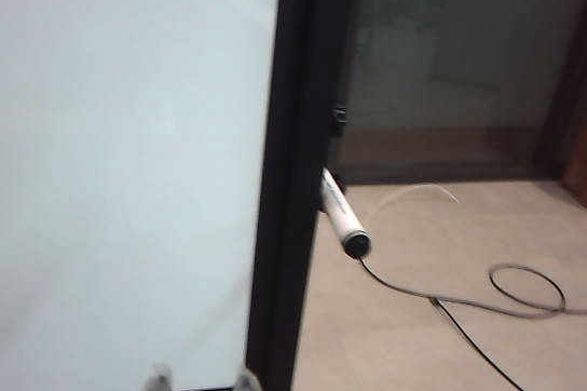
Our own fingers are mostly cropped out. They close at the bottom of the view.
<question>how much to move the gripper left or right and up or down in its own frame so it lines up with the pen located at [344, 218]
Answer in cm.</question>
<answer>6.1 centimetres to the right / 7.7 centimetres down</answer>
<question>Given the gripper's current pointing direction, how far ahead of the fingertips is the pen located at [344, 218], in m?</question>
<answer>0.170 metres</answer>
